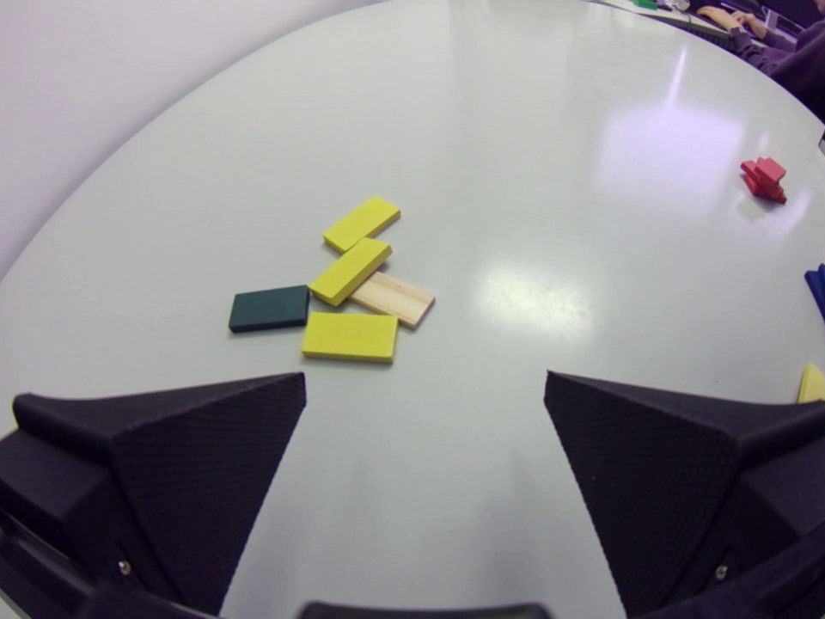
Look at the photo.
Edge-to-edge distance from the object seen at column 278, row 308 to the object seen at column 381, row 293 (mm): 22 mm
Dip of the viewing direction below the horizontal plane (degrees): 55 degrees
